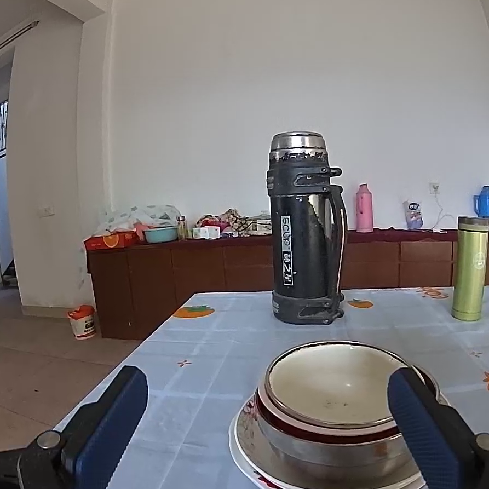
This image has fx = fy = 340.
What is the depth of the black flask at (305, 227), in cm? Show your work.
Real size ~ 12.9 cm
Edges: (271, 229), (346, 226)
Size in pixels = sqrt((346 - 271)**2 + (229 - 226)**2) = 75 px
Distance from the camera = focal length * real size / size in pixels = 340 * 12.9 / 75 = 58.5 cm
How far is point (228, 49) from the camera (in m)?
2.381
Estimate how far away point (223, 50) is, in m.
2.387
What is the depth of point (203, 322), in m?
0.619
